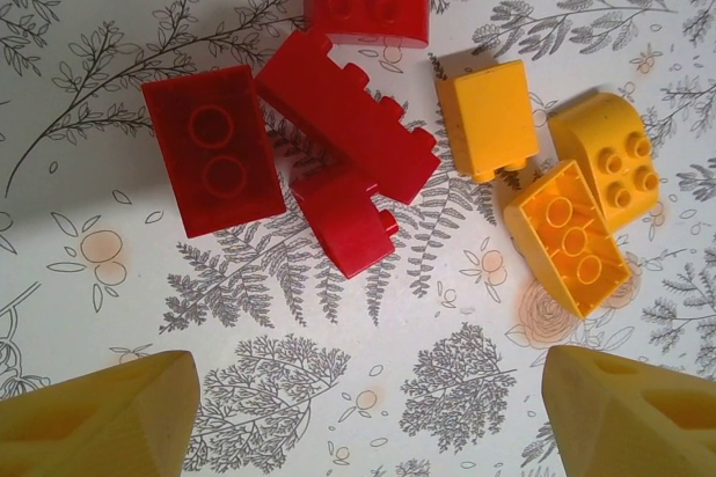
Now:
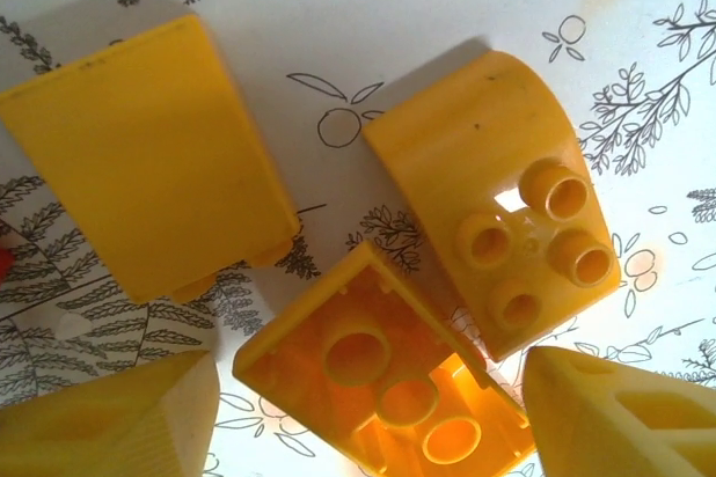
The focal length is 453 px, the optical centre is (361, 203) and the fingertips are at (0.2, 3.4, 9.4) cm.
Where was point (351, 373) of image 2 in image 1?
[556, 220]
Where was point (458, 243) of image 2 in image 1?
[602, 163]
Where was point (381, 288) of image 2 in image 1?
[575, 177]
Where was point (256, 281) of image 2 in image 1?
[494, 188]
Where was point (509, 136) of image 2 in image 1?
[619, 122]
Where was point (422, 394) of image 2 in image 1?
[580, 239]
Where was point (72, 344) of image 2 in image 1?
[412, 209]
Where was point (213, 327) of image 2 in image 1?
[472, 210]
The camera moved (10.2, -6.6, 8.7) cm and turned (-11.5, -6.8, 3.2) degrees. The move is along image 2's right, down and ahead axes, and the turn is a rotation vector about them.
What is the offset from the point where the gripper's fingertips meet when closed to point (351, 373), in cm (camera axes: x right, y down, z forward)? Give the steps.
Same point in image 1: (556, 220)
Lens distortion: small
Corrected for the turn = (556, 220) rotated by (11.5, 6.8, -3.2) degrees = (625, 113)
Disparity in x = 625 - 351 = 274 px
Pixels from centre = 625 - 361 = 264 px
Depth = (focal length * move right - pixels from centre * move ahead) / disparity = (453 * 10.2 - 264 * 8.7) / 274 = (4620.6 - 2296.8) / 274 = 2323.8 / 274 = 8.5 cm
Right of the camera = (x - centre x) * depth / focal length = (351 - 361) * 8.5 / 453 = -0.2 cm
Down from the camera = (y - centre y) * depth / focal length = (373 - 203) * 8.5 / 453 = 3.2 cm
From the fingertips = (right, down, depth) - fingertips = (-0.2, 3.2, 8.5) - (0.2, 3.4, 9.4) = (-0.4, -0.2, -0.9) cm
Between the fingers? yes
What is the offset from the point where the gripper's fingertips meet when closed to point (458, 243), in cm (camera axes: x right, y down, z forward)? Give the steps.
Same point in image 1: (602, 163)
Lens distortion: small
Corrected for the turn = (602, 163) rotated by (11.5, 6.8, -3.2) degrees = (683, 44)
Disparity in x = 683 - 458 = 225 px
Pixels from centre = 683 - 361 = 322 px
Depth = (focal length * move right - pixels from centre * move ahead) / disparity = (453 * 10.2 - 322 * 8.7) / 225 = (4620.6 - 2801.4) / 225 = 1819.2 / 225 = 8.1 cm
Right of the camera = (x - centre x) * depth / focal length = (458 - 361) * 8.1 / 453 = 1.7 cm
Down from the camera = (y - centre y) * depth / focal length = (243 - 203) * 8.1 / 453 = 0.7 cm
From the fingertips = (right, down, depth) - fingertips = (1.7, 0.7, 8.1) - (0.2, 3.4, 9.4) = (1.5, -2.7, -1.3) cm
Between the fingers? no
